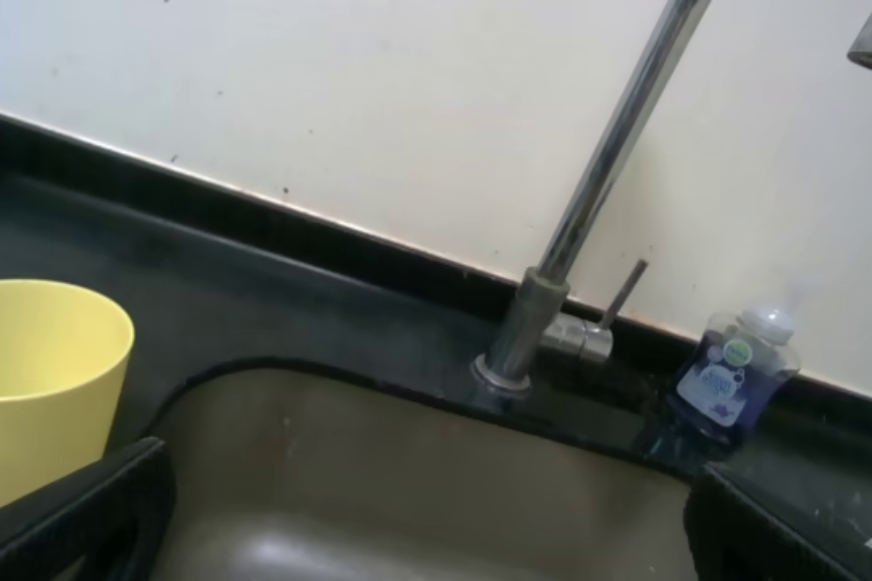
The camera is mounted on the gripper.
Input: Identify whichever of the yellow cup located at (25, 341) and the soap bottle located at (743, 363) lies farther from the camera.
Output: the soap bottle
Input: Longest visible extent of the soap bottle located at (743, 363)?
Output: 121 millimetres
